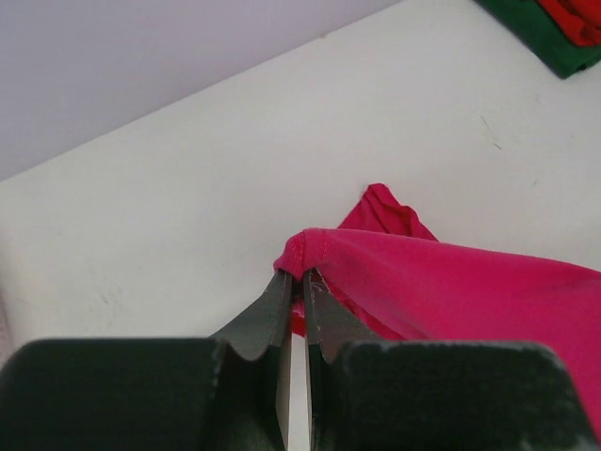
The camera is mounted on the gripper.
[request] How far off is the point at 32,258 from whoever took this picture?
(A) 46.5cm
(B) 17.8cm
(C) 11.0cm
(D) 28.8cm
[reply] A
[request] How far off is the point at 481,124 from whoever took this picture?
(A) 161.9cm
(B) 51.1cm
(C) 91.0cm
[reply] B
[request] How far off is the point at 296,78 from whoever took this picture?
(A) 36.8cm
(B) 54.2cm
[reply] B
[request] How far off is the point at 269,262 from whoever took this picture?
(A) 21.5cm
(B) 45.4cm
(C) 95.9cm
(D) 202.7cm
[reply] B
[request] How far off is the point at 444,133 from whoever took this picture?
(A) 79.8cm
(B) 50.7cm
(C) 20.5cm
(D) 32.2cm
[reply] B
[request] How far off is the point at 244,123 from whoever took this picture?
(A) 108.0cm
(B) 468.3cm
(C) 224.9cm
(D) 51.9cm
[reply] D
